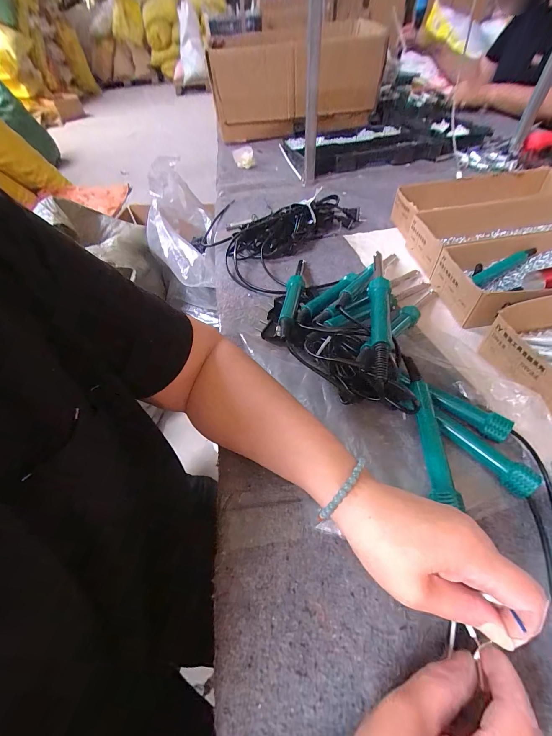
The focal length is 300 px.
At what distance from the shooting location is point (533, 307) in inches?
13.46

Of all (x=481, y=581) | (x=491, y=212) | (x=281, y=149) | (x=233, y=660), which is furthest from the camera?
(x=281, y=149)

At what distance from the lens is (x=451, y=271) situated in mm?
395

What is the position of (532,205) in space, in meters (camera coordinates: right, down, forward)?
(0.419, -0.265, 0.491)

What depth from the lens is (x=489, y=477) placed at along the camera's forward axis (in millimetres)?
265

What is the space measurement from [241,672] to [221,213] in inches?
28.81

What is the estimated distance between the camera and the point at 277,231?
0.512 m

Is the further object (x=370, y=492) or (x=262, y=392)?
(x=262, y=392)

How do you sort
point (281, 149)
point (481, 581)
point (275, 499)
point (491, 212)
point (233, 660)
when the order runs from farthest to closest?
point (281, 149) > point (491, 212) > point (275, 499) > point (233, 660) > point (481, 581)

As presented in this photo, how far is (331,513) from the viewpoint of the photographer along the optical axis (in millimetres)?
210

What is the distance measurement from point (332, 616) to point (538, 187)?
71.9 centimetres

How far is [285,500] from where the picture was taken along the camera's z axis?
10.52 inches

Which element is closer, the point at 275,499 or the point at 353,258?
the point at 275,499

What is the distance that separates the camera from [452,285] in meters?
0.397

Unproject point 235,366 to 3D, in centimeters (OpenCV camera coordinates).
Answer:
(-3.9, -0.1, 28.9)

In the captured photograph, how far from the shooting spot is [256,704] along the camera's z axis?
0.190m

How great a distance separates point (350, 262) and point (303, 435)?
356mm

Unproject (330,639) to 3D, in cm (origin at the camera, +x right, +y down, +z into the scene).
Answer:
(3.7, 18.6, 20.6)

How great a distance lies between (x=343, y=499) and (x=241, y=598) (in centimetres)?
10.9

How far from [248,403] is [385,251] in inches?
15.93

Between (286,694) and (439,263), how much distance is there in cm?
47.6

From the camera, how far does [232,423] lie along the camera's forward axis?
0.257 metres
